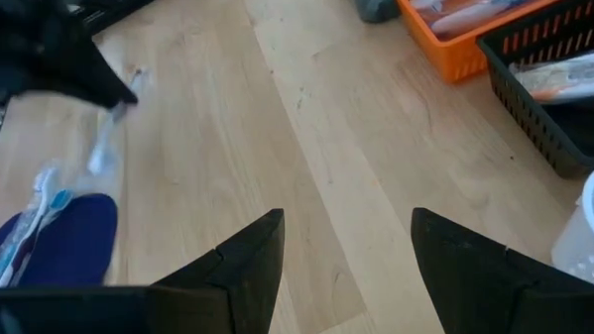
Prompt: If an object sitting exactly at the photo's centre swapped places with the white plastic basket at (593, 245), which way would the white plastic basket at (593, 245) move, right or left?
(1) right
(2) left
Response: (2) left

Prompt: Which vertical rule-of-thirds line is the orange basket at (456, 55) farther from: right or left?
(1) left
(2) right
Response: (1) left

